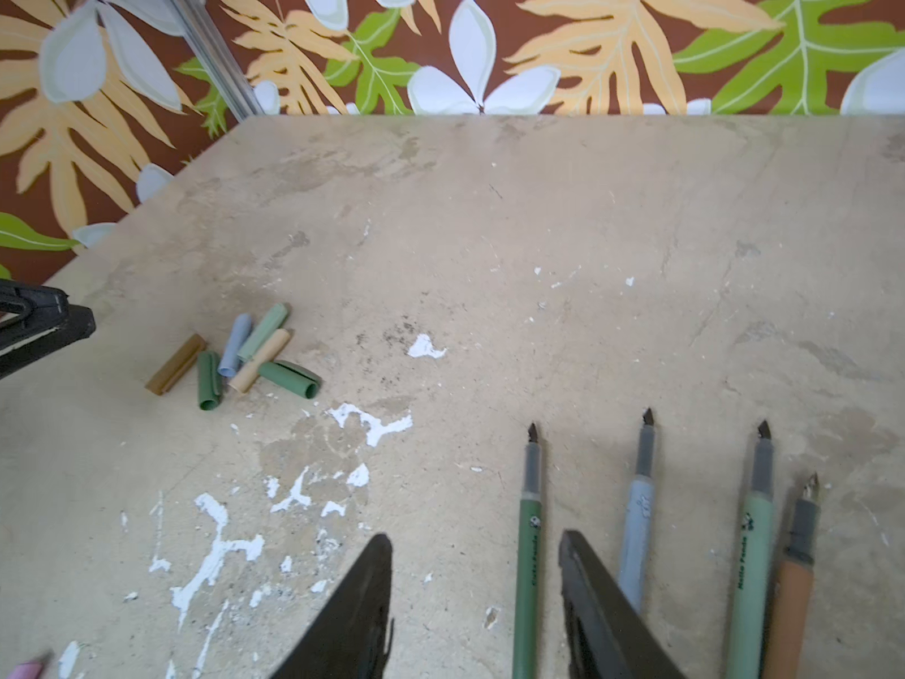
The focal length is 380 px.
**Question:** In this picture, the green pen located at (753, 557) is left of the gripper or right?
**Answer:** right

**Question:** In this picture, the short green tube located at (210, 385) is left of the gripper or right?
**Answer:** left

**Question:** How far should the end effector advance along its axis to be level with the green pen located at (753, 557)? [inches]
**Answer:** about 2.0 inches

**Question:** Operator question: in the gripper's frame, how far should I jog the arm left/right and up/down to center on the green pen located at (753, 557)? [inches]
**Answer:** right 5.1 inches, then down 2.9 inches

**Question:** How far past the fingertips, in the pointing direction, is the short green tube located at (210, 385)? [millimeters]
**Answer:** about 202 millimeters

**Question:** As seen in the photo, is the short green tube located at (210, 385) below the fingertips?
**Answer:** no

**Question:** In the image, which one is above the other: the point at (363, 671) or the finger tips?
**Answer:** the finger tips

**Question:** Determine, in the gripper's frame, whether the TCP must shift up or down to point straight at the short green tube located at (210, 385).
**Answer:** down

